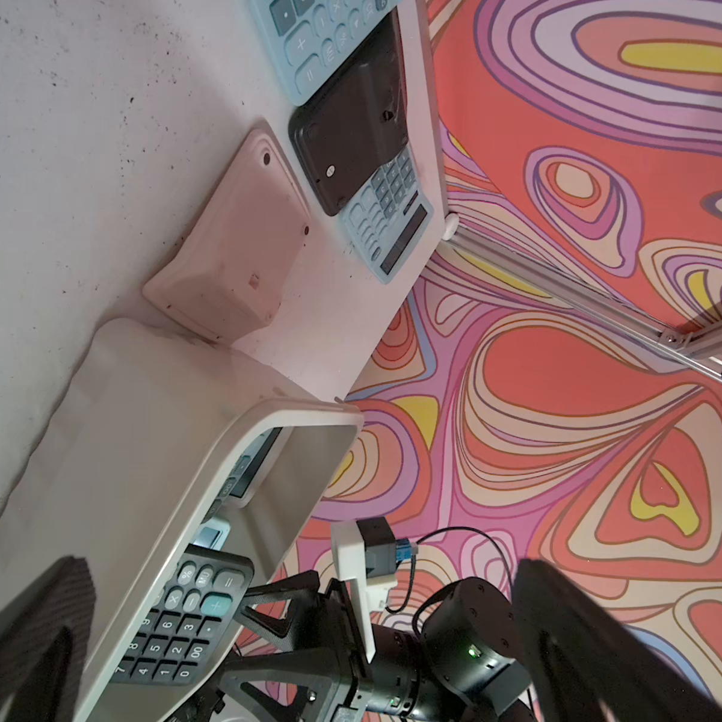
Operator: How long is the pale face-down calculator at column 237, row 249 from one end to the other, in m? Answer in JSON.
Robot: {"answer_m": 0.147}
